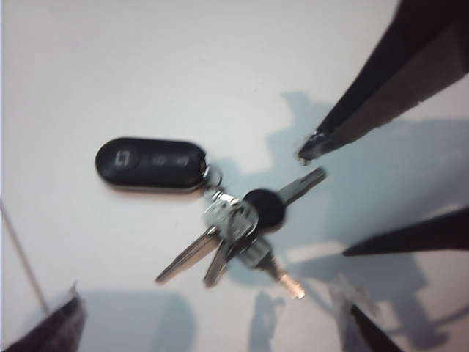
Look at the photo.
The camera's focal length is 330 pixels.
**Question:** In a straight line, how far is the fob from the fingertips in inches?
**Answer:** 5.1 inches

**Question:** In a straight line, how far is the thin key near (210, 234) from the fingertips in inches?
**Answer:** 4.2 inches

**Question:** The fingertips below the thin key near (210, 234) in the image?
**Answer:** yes

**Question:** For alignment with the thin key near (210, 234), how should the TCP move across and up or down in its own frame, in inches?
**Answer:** left: 0.4 inches and down: 1.9 inches

